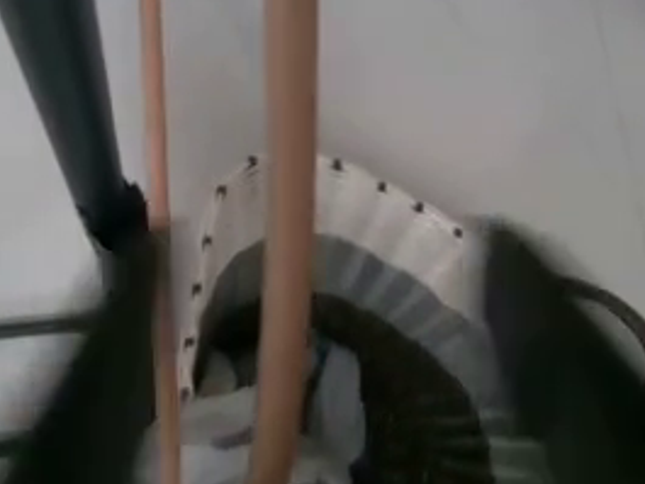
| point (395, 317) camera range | 891 mm |
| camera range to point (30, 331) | 982 mm |
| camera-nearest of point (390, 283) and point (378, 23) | point (390, 283) |
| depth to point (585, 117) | 1239 mm |
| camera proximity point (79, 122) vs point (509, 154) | point (79, 122) |
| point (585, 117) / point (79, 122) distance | 1148 mm |
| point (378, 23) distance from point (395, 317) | 509 mm |
